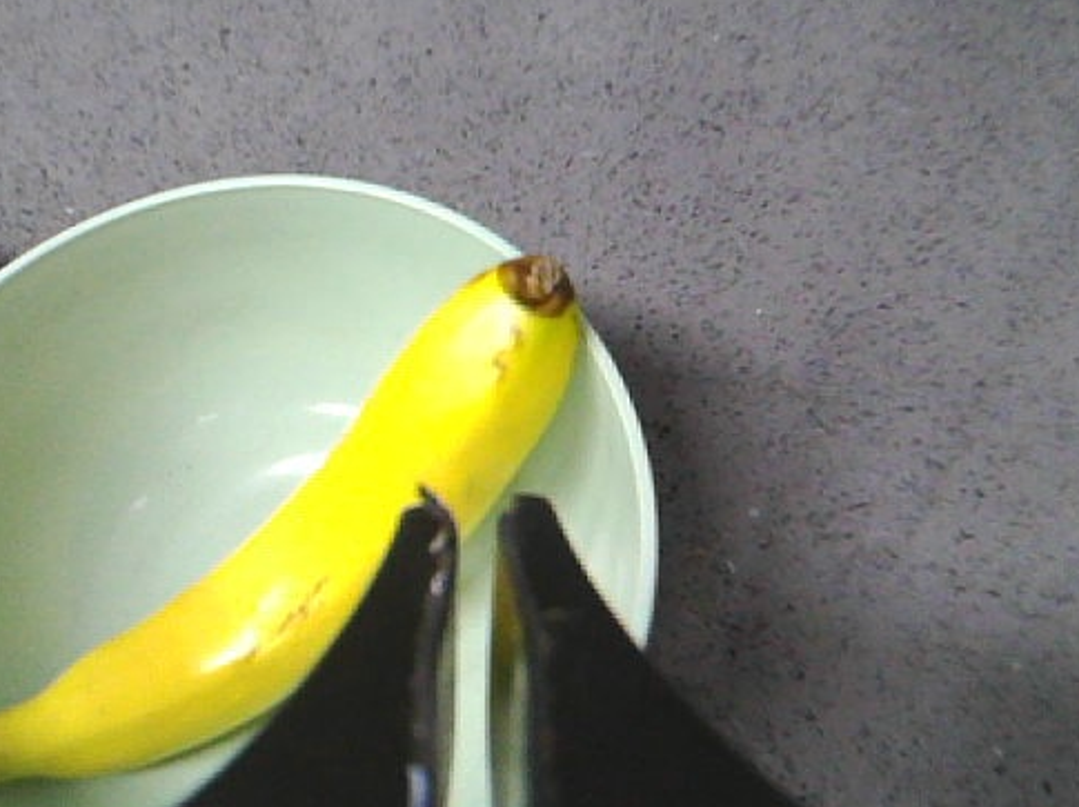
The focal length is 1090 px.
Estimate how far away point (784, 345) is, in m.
0.356
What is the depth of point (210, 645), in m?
0.277
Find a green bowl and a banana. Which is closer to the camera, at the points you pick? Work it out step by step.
Green bowl: pixel (150, 376), depth ≈ 32.6 cm
Banana: pixel (461, 407), depth ≈ 25.1 cm
Depths: 25.1 < 32.6
Answer: banana
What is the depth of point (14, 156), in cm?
44.8
